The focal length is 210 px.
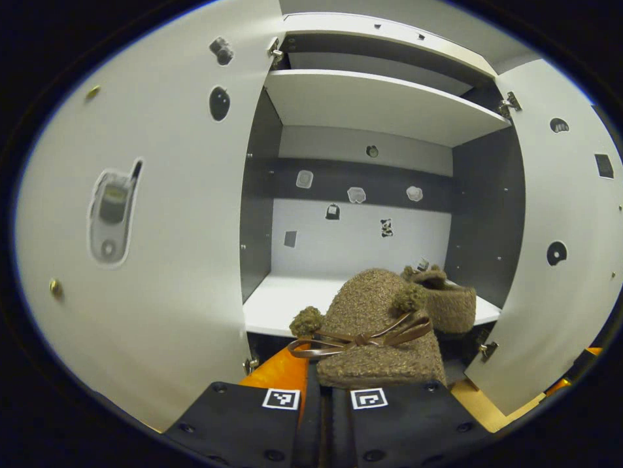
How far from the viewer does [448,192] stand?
0.464 metres

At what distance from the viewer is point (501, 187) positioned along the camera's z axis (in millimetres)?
316

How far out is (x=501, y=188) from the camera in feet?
1.037

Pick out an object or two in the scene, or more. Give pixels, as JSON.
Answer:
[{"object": "placed shoe", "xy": [448, 303]}]

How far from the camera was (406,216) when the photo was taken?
1.580 feet

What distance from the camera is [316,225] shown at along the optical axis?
48.8 cm
